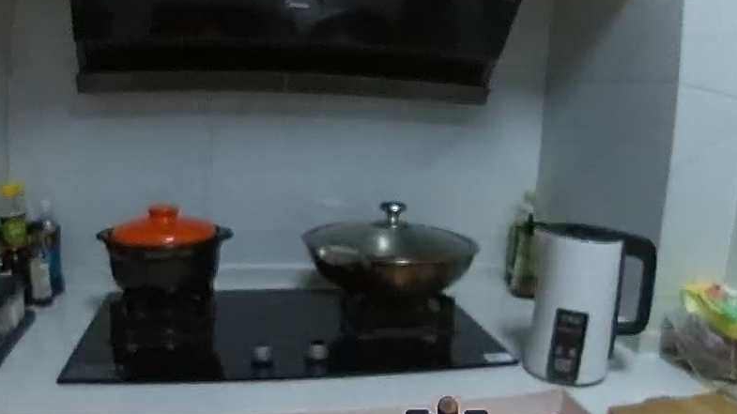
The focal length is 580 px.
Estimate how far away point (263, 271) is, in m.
1.264
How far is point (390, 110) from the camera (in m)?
1.266
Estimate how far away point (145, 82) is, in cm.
104.7
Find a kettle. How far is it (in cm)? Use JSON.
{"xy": [574, 326], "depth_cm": 87.6}
